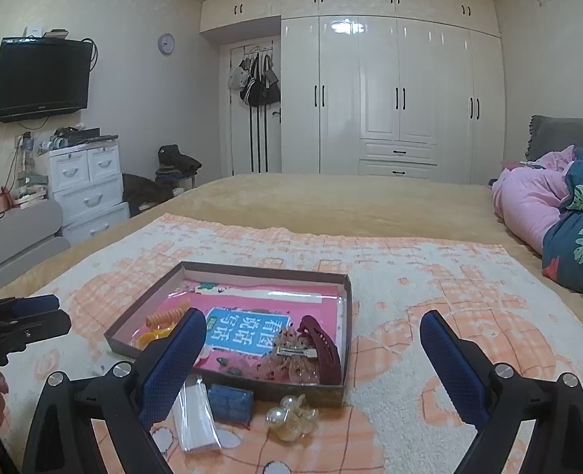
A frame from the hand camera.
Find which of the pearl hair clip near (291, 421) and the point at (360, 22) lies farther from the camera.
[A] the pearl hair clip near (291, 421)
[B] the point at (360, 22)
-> B
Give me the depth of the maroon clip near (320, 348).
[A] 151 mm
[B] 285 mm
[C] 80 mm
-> B
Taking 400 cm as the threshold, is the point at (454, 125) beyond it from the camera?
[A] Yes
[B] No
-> B
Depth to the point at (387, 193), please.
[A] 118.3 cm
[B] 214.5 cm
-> A
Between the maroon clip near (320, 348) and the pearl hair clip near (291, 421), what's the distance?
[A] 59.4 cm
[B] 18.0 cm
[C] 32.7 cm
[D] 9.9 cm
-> D
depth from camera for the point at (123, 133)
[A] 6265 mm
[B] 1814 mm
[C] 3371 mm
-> B
